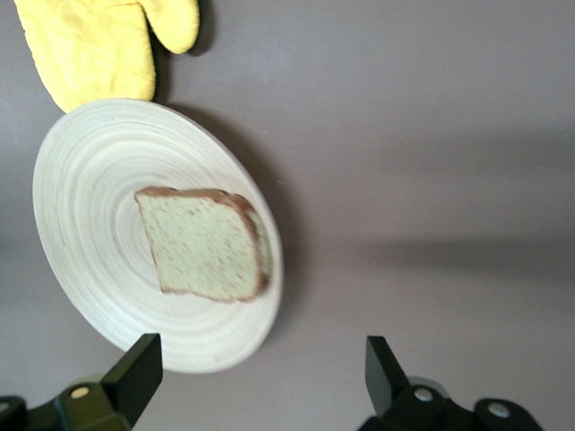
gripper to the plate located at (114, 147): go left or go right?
Left.
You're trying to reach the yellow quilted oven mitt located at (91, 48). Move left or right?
Left.
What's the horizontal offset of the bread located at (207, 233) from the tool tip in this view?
Left: 0.062 m.
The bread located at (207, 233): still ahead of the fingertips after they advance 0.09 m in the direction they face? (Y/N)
Y.
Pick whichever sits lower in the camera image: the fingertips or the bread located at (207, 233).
The fingertips.
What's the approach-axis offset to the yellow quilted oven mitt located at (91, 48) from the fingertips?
0.167 m.
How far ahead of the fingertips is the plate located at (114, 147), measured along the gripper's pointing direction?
0.191 m.
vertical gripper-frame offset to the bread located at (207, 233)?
Up: 0.027 m.
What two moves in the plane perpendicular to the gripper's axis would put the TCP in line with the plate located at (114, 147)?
Left: 0.160 m; up: 0.107 m.
